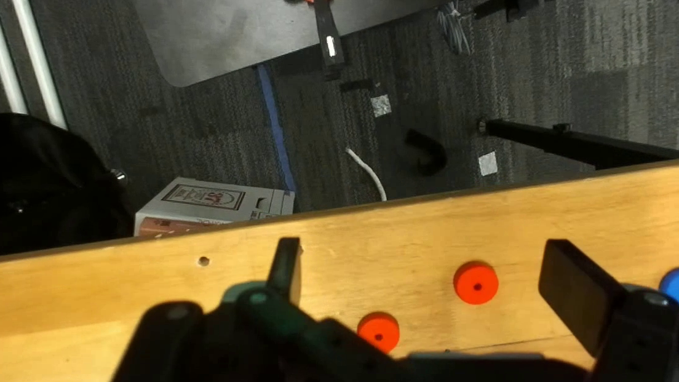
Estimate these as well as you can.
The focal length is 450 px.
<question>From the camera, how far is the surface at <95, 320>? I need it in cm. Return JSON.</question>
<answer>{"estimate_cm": 38.6}</answer>
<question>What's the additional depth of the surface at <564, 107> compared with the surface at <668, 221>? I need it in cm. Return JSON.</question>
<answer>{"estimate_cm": 85.9}</answer>
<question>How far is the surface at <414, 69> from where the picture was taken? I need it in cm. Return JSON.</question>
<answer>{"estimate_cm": 119.8}</answer>
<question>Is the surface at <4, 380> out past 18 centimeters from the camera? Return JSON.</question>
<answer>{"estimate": true}</answer>
